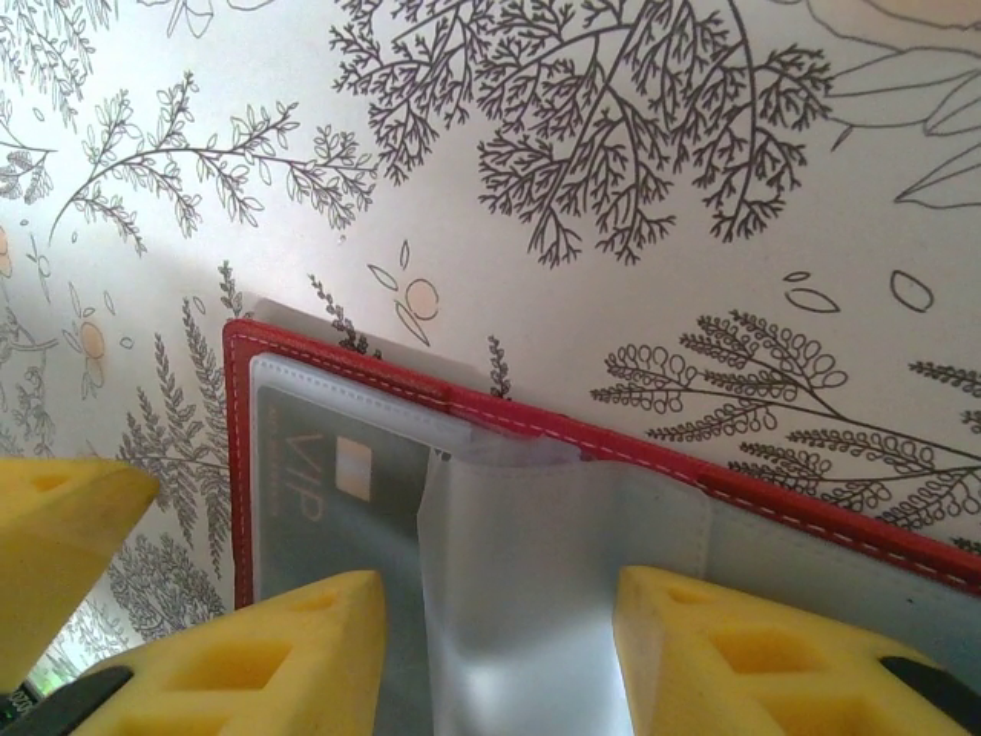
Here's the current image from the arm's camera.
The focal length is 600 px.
If the wallet @ (501, 543) and the leaf @ (808, 299) traded places, would the wallet @ (501, 543) end up to the left or right of the leaf @ (808, 299)?
right
If this shot were displayed mirrored, like a selfie preview, is the leaf @ (808, 299) on the left or right of the wallet @ (501, 543)?
left
